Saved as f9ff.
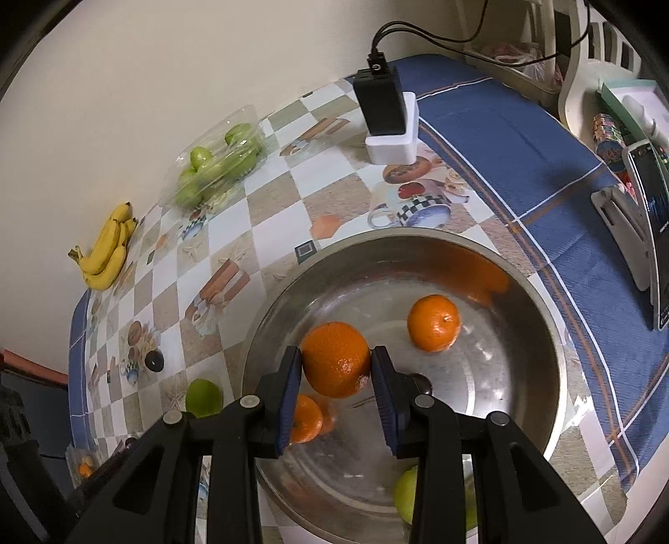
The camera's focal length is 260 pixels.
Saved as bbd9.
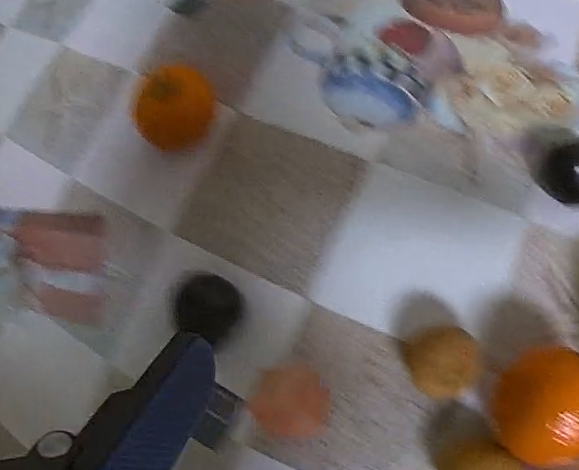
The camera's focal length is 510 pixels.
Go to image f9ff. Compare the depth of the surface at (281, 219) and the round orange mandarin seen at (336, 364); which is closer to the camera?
round orange mandarin seen at (336, 364)
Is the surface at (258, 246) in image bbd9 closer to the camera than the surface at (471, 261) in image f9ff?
No.
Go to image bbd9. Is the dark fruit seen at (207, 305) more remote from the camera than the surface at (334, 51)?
No.
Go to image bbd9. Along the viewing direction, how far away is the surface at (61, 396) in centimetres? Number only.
20.2
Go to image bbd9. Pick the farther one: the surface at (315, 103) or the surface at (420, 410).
surface at (315, 103)
